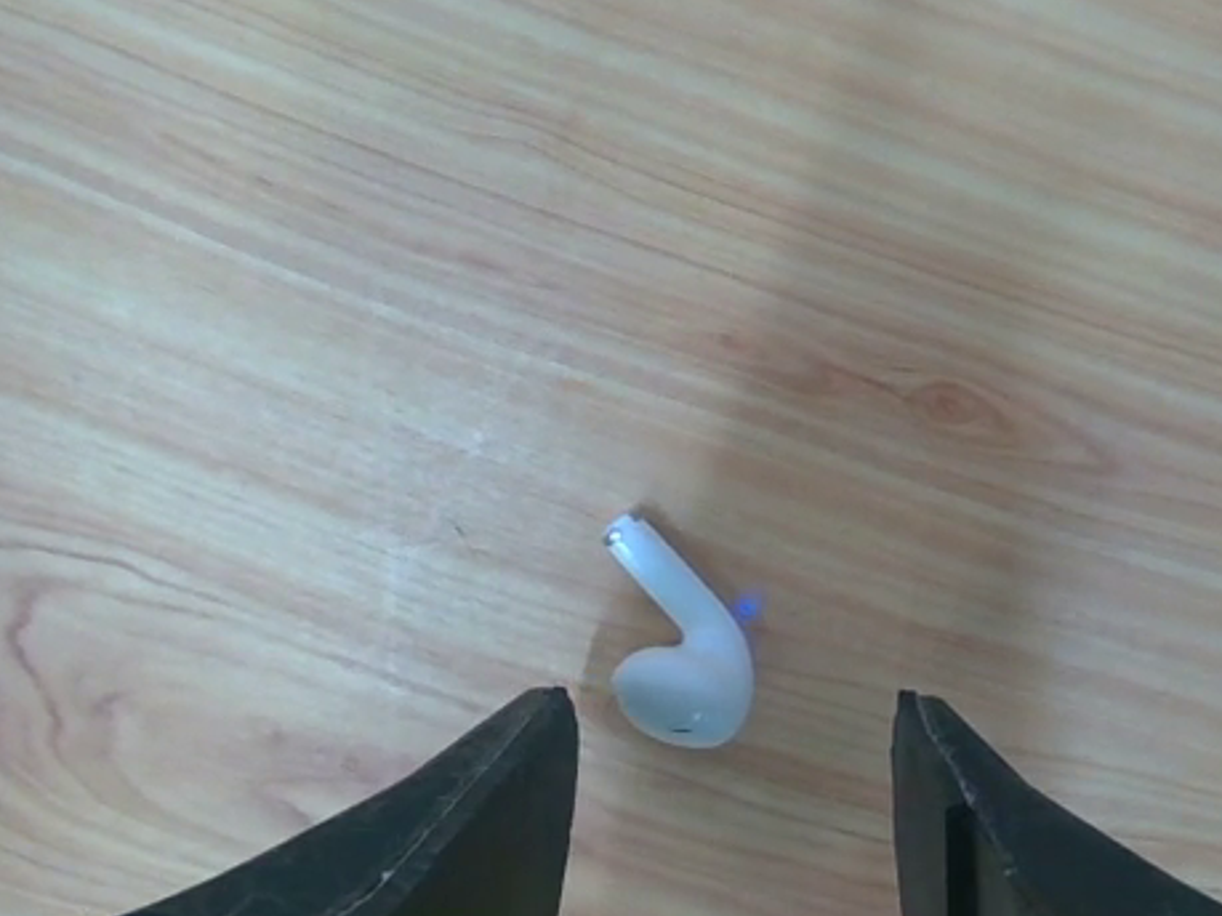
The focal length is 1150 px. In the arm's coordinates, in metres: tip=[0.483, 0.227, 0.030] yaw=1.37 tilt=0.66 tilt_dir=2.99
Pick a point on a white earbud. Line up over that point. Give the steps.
White earbud: at (680, 683)
Going straight down, the gripper lands at: (726, 698)
Gap right in the picture ≈ -0.007 m
Gap up in the picture ≈ 0.003 m
Picture right, in the arm's axes = (cos(yaw), sin(yaw)) = (cos(1.37), sin(1.37)) = (0.199, 0.980)
Picture up, in the arm's axes = (-sin(yaw), cos(yaw)) = (-0.980, 0.199)
Move = gap right * picture right + gap up * picture up = -0.007 * (0.199, 0.980) + 0.003 * (-0.980, 0.199) = (-0.004, -0.006) m
Target = tip + move = (0.483, 0.227) + (-0.004, -0.006) = (0.479, 0.221) m
Distance to move = sqrt((-0.004)^2 + (-0.006)^2) = 0.007 m
Lined up before the move (within 0.02 m)? 0.007 < 0.02, so yes
